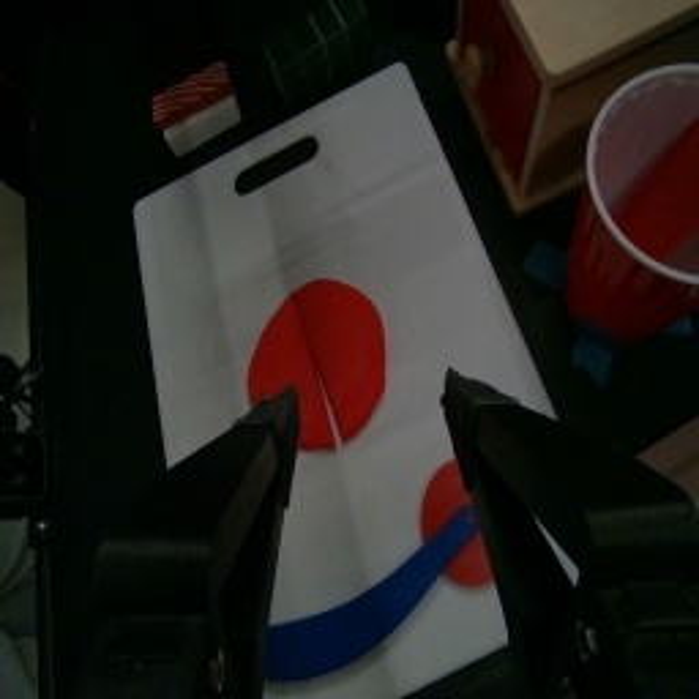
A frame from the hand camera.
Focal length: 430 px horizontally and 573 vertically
The smaller red disc at (x=460, y=506) and the curved blue strip at (x=356, y=623): distance? Roughly is fine.
=> 92 mm
Distance of the surface at (x=307, y=45) from the lens? Roughly is fine.
=> 418 mm
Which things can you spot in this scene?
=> A white cutting board, a large red round shape with a slit, a smaller red disc, a curved blue object, a red cup, a wooden box with a red front, a red-and-white block, a dark green item with a grid of lines, bits of blue tape and two black gripper fingers.
Would the point at (x=195, y=105) be farther from the viewpoint than the smaller red disc at (x=460, y=506)? True or false?
=> True
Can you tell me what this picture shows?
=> A dim view past two dark gripper fingers shows a white cutting board holding red rounded pieces and a curved blue object, with a red cup and a wooden box beside it.
distance from the point at (x=195, y=105) to the surface at (x=410, y=555)? Roughly is fine.
=> 372 mm
